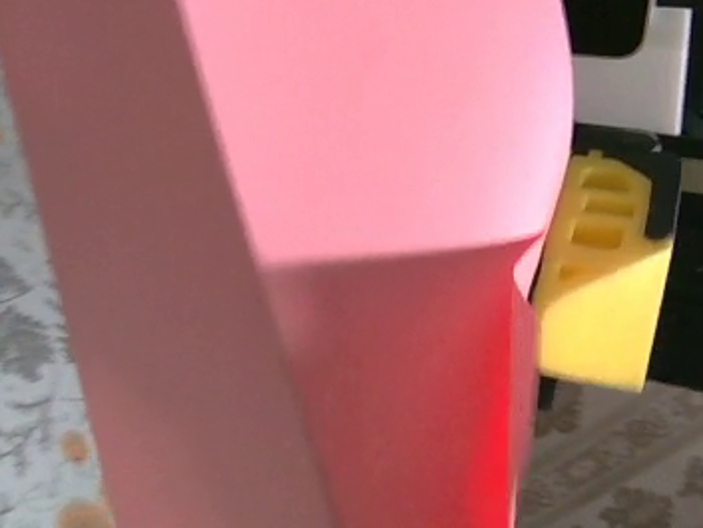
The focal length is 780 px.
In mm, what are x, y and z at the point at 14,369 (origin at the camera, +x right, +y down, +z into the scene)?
(-206, 64, 462)

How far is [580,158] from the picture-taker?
0.192m

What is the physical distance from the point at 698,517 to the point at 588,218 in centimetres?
70.1

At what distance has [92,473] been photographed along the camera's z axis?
1.517 ft

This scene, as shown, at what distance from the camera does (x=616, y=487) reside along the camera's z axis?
776 millimetres

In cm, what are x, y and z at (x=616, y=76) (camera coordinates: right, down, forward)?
(7.0, -5.0, 21.1)

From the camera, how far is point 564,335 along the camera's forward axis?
15.4 cm

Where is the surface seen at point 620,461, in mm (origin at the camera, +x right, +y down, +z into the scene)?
(260, 191, 769)

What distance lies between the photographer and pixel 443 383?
122 millimetres

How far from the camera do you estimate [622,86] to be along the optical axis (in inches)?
8.32

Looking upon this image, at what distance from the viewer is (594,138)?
0.658 ft

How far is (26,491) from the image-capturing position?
41.4 centimetres

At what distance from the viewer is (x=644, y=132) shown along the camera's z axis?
0.663 ft
